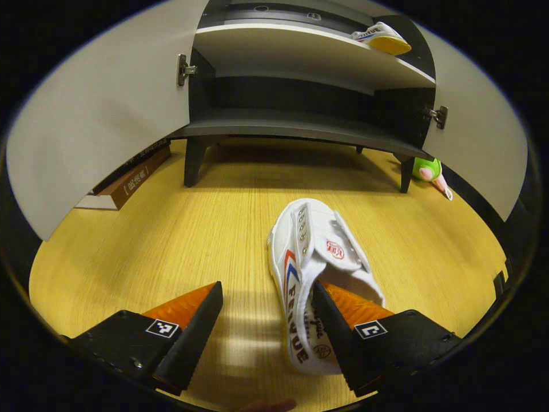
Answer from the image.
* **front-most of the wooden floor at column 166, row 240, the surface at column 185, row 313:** the surface at column 185, row 313
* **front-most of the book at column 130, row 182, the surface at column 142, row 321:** the surface at column 142, row 321
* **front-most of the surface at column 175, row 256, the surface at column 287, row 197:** the surface at column 175, row 256
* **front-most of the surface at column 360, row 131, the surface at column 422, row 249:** the surface at column 422, row 249
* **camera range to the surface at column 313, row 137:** 0.26 metres
